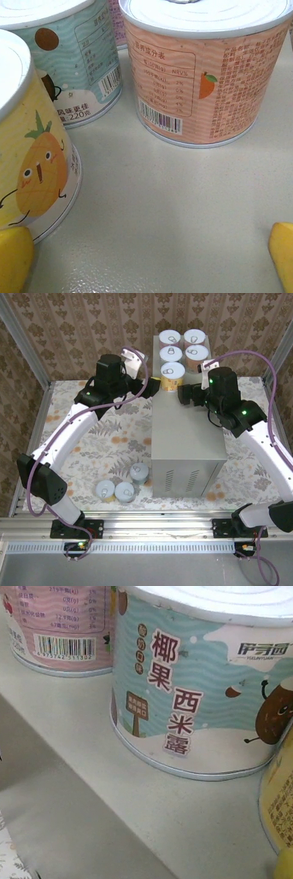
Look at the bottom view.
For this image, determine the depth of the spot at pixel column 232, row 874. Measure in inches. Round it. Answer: 4 inches
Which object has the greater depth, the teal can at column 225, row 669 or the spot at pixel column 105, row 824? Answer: The spot at pixel column 105, row 824
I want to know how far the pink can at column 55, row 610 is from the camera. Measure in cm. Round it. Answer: 14 centimetres
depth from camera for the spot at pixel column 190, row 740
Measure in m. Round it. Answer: 0.11 metres
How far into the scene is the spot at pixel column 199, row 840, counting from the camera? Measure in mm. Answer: 108 millimetres
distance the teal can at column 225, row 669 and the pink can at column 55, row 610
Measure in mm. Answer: 86 millimetres
